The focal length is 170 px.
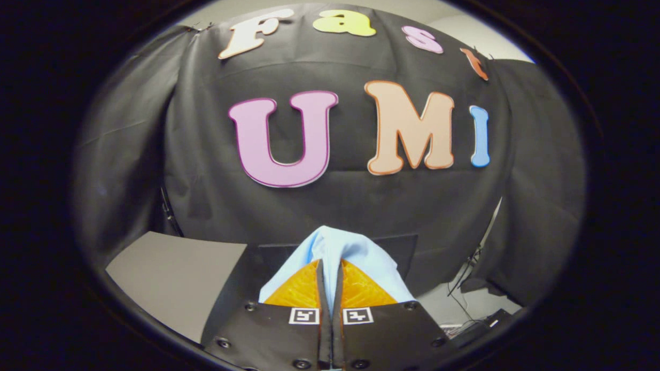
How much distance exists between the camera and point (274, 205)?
0.490 metres

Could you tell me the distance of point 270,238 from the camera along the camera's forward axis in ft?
1.709

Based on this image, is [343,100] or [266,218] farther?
[266,218]

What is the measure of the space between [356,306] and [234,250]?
300mm

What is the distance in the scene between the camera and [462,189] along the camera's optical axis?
0.517m

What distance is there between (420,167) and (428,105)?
22.9 cm

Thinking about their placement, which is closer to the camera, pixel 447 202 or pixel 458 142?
pixel 458 142

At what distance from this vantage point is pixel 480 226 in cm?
58.7

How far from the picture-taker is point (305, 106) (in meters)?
0.413

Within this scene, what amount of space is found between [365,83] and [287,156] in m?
0.323

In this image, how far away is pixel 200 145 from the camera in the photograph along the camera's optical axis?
42.0 centimetres

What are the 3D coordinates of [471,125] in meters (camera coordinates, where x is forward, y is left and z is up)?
(0.453, -0.521, 0.264)

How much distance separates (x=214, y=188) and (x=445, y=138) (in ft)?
2.484

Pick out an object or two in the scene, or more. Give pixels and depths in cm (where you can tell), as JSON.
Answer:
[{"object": "dark flat panel", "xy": [400, 247], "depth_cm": 33.0}, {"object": "grey tabletop", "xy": [176, 275]}, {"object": "black cloth wall", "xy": [336, 205], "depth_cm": 49.7}]

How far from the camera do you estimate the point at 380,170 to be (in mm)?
471

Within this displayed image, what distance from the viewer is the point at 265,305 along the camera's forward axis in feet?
0.195

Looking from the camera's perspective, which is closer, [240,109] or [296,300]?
[296,300]

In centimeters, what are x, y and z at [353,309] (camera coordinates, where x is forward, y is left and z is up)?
(5.9, -1.0, -6.4)
